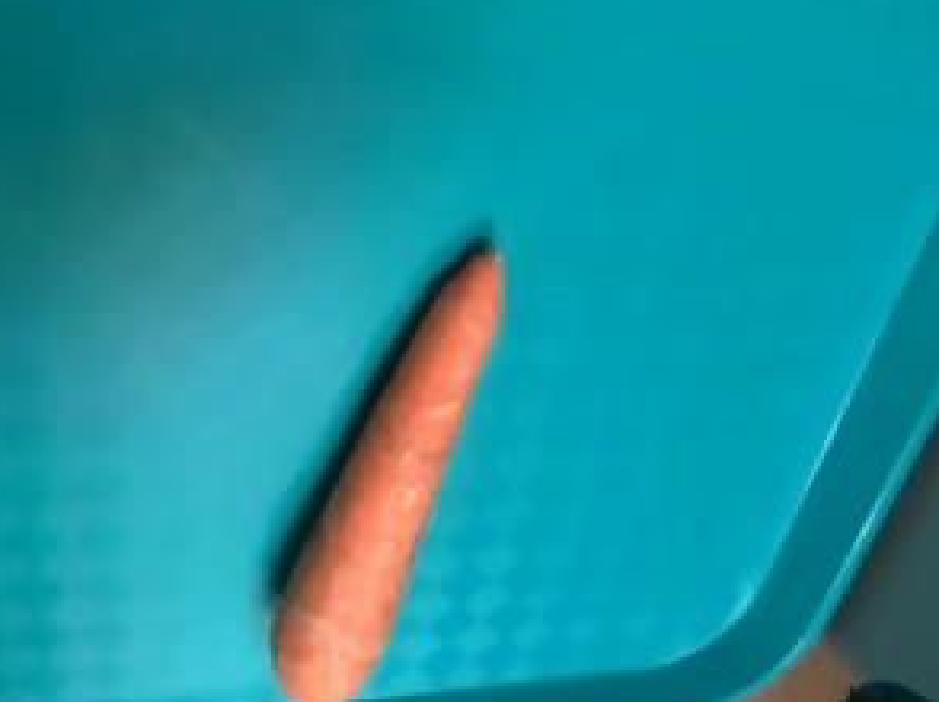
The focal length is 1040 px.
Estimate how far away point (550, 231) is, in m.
0.23
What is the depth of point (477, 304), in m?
0.22
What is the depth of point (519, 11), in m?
0.20
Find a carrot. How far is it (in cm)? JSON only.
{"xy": [343, 604], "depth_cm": 25.2}
